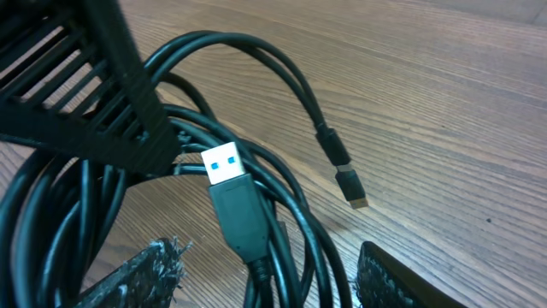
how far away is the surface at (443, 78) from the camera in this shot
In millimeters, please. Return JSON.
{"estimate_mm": 343}
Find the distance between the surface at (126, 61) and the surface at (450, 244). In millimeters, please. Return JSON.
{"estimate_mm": 267}
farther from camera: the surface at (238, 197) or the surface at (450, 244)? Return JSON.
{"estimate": "surface at (450, 244)"}
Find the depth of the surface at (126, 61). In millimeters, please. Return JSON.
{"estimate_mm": 84}
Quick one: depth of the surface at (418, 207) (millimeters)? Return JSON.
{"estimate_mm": 253}
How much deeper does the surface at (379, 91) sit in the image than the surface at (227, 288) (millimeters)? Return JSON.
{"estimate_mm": 112}
